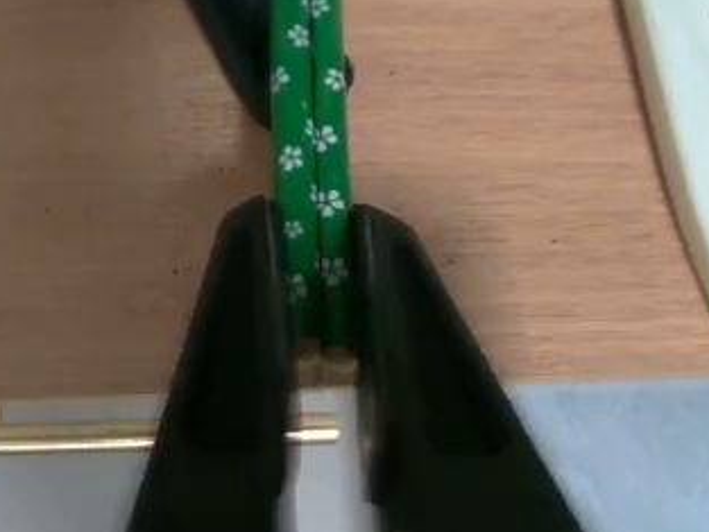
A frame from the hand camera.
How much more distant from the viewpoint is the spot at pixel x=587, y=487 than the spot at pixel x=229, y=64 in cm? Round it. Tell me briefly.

My estimate is 83cm.

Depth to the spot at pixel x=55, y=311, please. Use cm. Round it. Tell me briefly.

Somewhere near 14cm.

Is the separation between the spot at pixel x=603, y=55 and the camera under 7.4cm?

no

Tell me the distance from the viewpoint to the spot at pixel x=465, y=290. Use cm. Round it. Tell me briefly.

Looks like 16cm.

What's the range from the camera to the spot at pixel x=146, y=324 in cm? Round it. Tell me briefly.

About 15cm from the camera.

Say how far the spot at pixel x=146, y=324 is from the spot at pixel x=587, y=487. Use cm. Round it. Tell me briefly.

They're about 94cm apart.

